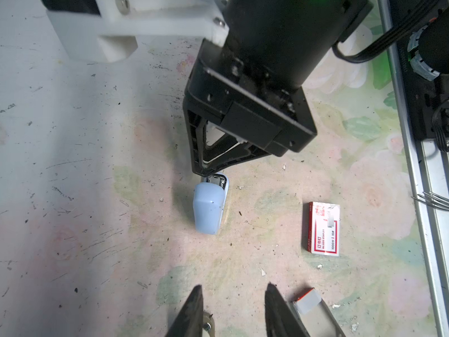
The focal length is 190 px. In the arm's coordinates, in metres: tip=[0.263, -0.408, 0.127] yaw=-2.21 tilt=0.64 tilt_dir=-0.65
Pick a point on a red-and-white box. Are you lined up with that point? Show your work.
Red-and-white box: at (323, 232)
Going straight down, the gripper lands at: (230, 253)
Offset right in the picture ≈ 0.099 m
Offset up in the picture ≈ 0.020 m
Picture right, in the arm's axes = (cos(yaw), sin(yaw)) = (cos(-2.21), sin(-2.21)) = (-0.597, -0.803)
Picture up, in the arm's axes = (-sin(yaw), cos(yaw)) = (0.803, -0.597)
Move = offset right × picture right + offset up × picture up = 0.099 × (-0.597, -0.803) + 0.020 × (0.803, -0.597) = (-0.043, -0.091) m
New position = tip + move = (0.263, -0.408) + (-0.043, -0.091) = (0.220, -0.499) m
Distance to move = √((-0.043)² + (-0.091)²) = 0.101 m
Lined up (within 0.02 m)? 0.101 ≥ 0.02, so no
